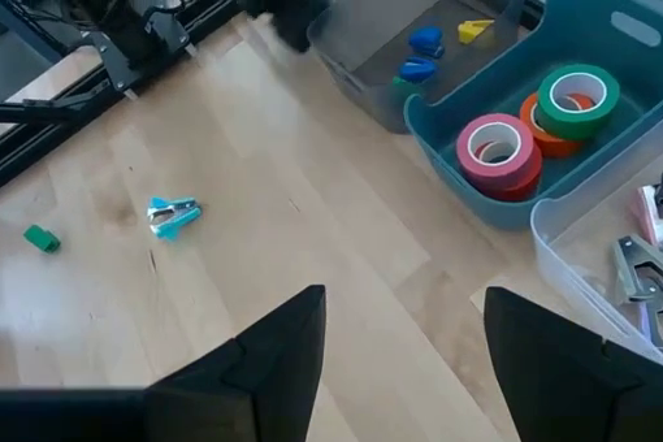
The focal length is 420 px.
1. If this photo were flipped vertically, which side would the tape be on, left or right?
Right
2. If an object at the centre and the teal bin located at 610,34 were listed from right to left, would the teal bin located at 610,34 be listed before or after the centre object?
Before
